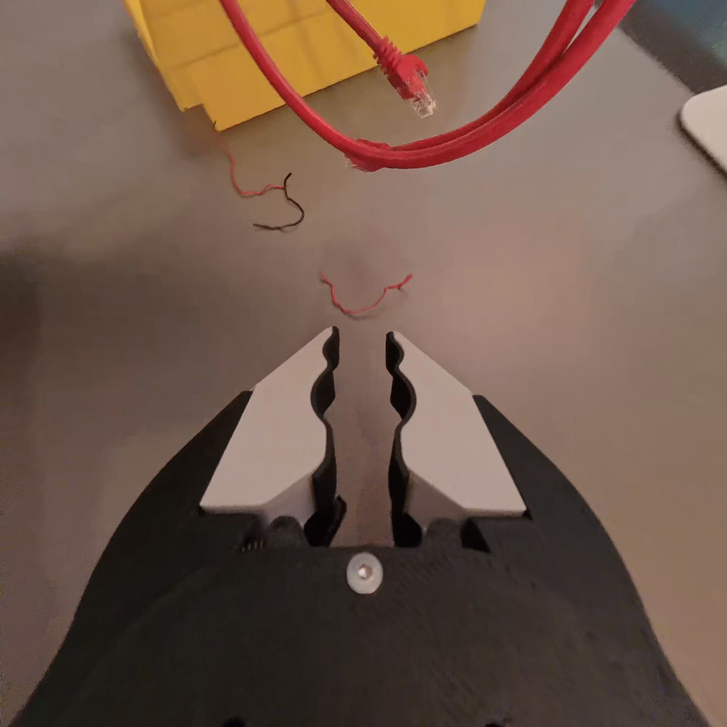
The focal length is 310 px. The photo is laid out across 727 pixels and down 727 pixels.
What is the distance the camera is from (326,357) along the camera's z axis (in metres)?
0.11

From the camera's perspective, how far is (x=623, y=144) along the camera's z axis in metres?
0.24

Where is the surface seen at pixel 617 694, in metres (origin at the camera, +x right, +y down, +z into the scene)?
(0.032, 0.042, 0.038)

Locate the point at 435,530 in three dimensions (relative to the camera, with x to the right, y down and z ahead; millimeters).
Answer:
(14, 32, 59)

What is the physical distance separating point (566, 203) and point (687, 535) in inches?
8.61

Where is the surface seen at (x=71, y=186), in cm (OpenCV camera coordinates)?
(-24.2, -14.6, 25.3)

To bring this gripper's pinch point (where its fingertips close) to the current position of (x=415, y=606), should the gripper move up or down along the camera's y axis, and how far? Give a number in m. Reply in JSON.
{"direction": "down", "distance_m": 0.051}

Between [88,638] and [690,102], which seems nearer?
[88,638]

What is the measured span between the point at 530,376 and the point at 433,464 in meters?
0.15

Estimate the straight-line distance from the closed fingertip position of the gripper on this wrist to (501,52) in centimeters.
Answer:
32.1

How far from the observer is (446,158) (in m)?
0.12

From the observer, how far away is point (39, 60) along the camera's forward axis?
0.30 meters

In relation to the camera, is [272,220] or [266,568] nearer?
[266,568]

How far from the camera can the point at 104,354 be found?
0.680 ft

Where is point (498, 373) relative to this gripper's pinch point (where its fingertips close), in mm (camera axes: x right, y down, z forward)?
(84, 21, 38)

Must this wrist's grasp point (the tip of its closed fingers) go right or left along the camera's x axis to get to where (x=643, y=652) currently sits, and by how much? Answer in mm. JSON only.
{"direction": "right", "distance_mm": 41}

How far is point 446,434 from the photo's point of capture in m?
0.08

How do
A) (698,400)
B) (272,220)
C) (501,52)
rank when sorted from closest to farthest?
1. (698,400)
2. (272,220)
3. (501,52)

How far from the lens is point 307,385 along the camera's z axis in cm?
9.6

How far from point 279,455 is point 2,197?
366mm

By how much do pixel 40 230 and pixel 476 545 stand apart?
36.0 cm

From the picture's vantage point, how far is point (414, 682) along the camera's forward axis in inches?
1.54

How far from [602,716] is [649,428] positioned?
195 millimetres

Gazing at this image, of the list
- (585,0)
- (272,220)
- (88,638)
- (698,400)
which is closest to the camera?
(88,638)

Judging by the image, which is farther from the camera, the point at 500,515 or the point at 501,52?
the point at 501,52

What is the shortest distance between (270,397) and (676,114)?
382 mm

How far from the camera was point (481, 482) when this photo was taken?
2.70 inches
